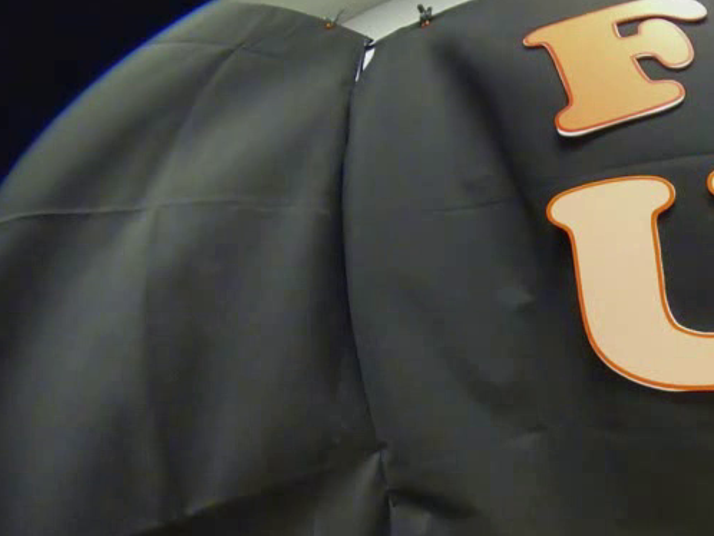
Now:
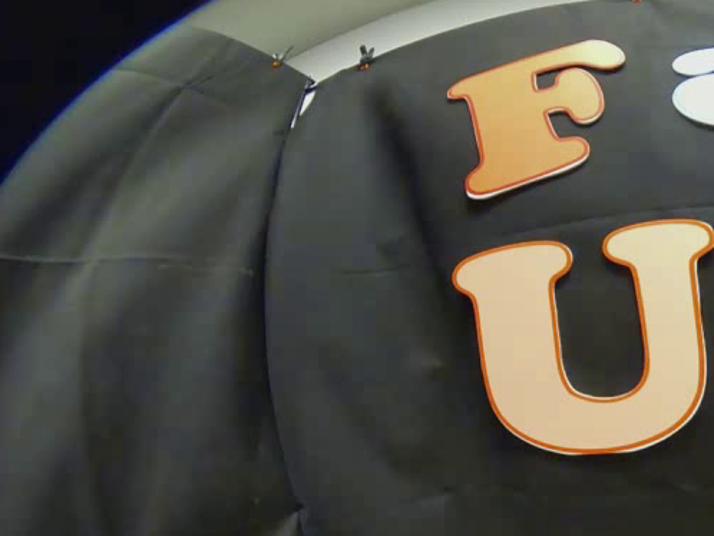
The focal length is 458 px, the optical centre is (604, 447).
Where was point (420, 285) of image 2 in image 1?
[510, 221]
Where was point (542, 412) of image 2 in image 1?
[644, 346]
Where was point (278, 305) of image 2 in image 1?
[359, 242]
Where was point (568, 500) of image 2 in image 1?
[668, 443]
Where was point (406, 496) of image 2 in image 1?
[497, 436]
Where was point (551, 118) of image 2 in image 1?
[639, 62]
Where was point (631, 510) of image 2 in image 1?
out of view
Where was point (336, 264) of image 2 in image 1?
[420, 200]
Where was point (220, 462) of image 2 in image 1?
[296, 400]
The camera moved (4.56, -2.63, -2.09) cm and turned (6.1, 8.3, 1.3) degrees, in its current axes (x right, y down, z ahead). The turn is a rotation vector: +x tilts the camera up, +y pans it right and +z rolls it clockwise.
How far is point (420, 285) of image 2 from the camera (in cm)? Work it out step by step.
Same point in image 1: (510, 221)
Lens distortion: too large to triangulate
Estimated depth ≈ 57.5 cm
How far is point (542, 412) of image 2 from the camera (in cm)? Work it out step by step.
Same point in image 1: (644, 346)
Lens distortion: too large to triangulate
Estimated depth ≈ 57.5 cm
